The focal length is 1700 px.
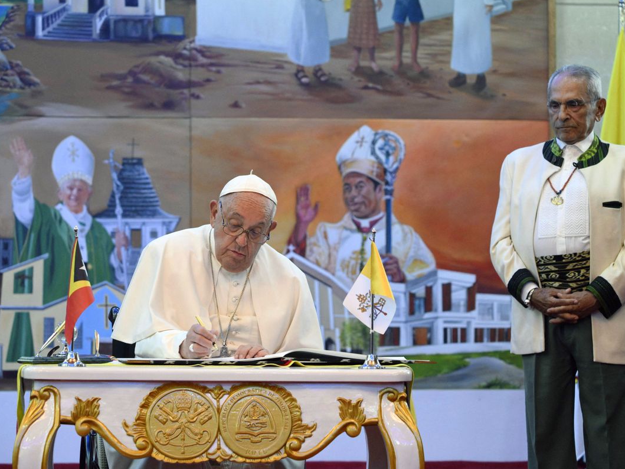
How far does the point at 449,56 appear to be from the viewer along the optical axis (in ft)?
40.4

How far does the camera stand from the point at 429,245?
12.3 meters

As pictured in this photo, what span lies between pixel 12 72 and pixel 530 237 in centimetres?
551

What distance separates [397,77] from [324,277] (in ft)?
5.06

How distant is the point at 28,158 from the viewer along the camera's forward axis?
39.4ft

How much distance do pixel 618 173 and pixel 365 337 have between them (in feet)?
15.7

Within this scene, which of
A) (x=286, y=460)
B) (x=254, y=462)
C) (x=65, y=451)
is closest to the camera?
(x=254, y=462)

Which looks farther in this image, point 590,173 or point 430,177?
point 430,177

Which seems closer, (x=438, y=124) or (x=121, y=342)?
(x=121, y=342)

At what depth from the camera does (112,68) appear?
39.7ft

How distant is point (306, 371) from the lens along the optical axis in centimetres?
516

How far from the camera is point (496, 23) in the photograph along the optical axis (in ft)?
40.4

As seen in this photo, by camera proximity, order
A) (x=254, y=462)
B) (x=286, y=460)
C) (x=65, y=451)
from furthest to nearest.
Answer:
(x=65, y=451), (x=286, y=460), (x=254, y=462)

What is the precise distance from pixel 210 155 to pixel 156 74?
0.69 meters

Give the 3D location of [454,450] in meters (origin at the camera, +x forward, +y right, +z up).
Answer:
(11.96, 1.00, -1.52)

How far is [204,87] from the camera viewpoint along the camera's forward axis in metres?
12.2

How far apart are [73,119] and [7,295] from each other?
133cm

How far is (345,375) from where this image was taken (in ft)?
16.9

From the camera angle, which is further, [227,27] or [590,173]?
[227,27]

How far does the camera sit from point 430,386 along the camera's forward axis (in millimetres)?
12012

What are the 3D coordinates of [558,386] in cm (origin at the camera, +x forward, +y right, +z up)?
(742, 107, -66)

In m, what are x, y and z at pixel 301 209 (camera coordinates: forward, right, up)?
(12.23, -0.08, 0.18)

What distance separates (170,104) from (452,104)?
204 centimetres
